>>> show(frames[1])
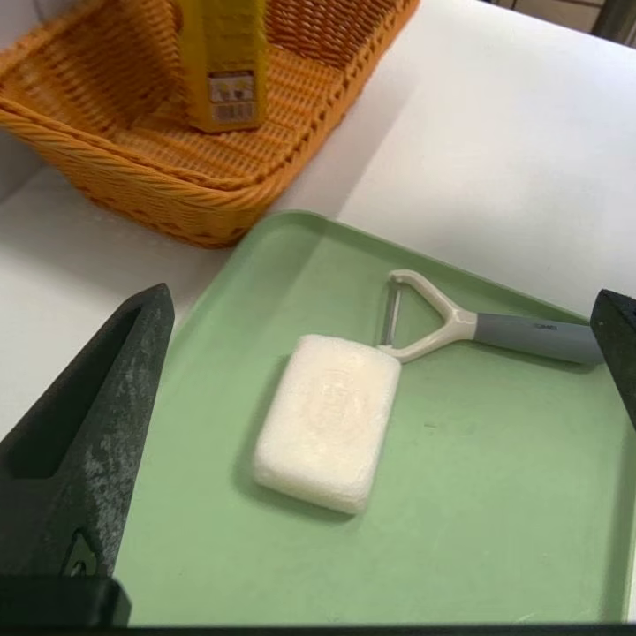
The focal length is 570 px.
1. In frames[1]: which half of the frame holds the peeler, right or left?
right
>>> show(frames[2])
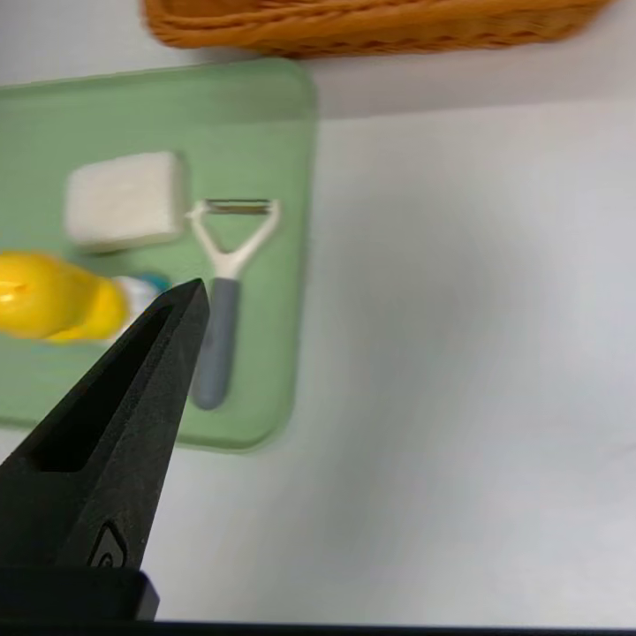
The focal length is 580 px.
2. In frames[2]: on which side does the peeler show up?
left
